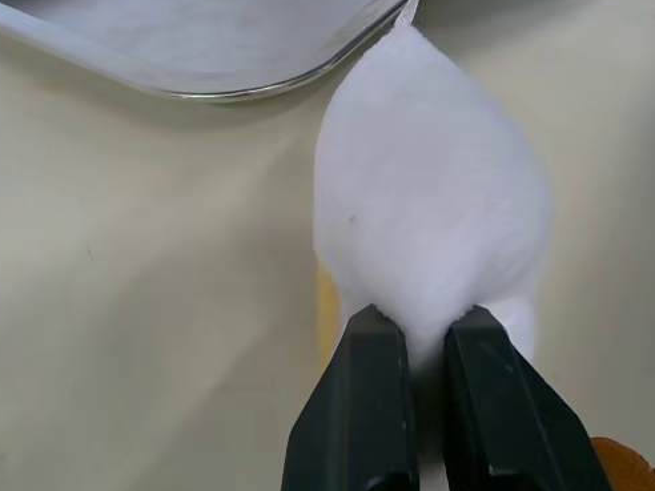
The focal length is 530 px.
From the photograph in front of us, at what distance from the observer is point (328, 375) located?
0.067 meters

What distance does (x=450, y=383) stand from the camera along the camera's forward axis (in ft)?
0.226

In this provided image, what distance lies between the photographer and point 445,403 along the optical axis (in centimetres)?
7.3

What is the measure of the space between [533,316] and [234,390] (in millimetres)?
62

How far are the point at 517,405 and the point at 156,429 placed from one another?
75 millimetres

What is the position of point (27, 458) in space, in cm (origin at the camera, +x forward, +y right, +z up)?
(10.4, -5.8, -4.1)

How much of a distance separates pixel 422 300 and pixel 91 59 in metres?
0.142

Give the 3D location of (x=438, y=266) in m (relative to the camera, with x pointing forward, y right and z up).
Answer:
(0.078, 0.017, -0.003)

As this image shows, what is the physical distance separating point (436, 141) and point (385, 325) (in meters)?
0.030

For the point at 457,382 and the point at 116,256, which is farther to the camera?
the point at 116,256

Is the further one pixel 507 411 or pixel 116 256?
pixel 116 256

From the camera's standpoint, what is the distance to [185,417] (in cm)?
10.8

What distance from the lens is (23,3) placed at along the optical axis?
0.217 meters

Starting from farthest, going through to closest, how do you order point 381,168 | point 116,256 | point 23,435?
point 116,256 → point 23,435 → point 381,168

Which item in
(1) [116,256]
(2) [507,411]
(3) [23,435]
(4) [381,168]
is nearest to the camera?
(2) [507,411]

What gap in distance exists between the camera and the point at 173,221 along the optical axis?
142 millimetres

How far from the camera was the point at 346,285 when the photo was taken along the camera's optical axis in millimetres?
85

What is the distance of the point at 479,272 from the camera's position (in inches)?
3.20

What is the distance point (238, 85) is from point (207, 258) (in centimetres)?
5.7

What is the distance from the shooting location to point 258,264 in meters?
0.131

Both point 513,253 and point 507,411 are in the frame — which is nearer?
point 507,411

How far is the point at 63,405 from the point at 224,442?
3.5cm

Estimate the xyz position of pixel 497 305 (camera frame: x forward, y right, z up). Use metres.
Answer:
(0.085, 0.028, -0.010)
